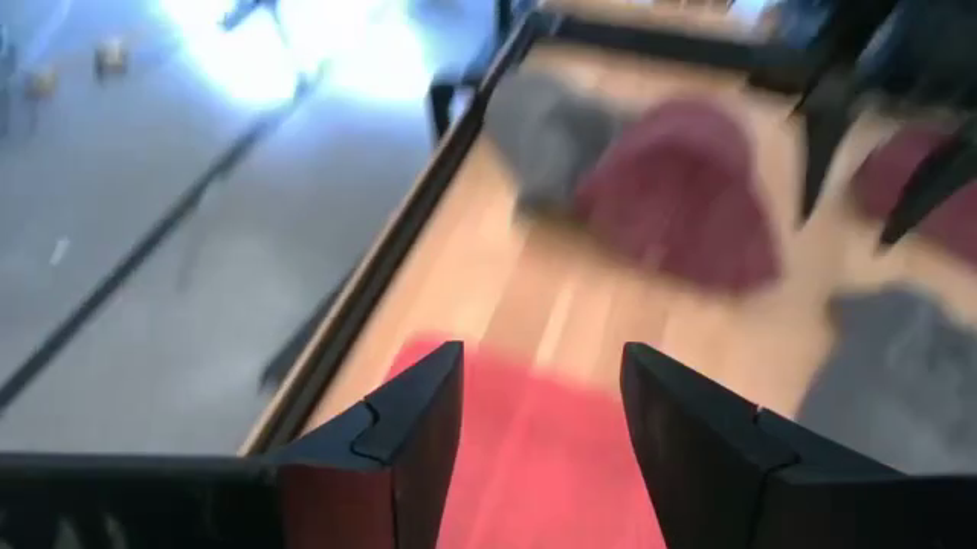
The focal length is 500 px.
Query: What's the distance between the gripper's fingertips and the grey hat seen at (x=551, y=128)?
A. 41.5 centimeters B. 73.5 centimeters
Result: A. 41.5 centimeters
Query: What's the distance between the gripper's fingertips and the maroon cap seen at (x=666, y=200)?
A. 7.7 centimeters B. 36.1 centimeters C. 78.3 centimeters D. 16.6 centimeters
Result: B. 36.1 centimeters
